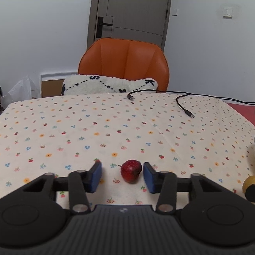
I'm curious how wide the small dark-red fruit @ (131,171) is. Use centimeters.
2.3 cm

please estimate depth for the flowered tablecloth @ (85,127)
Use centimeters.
23.6 cm

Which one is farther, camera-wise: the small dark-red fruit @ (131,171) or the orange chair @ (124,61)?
the orange chair

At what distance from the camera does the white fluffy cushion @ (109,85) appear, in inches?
26.5 in

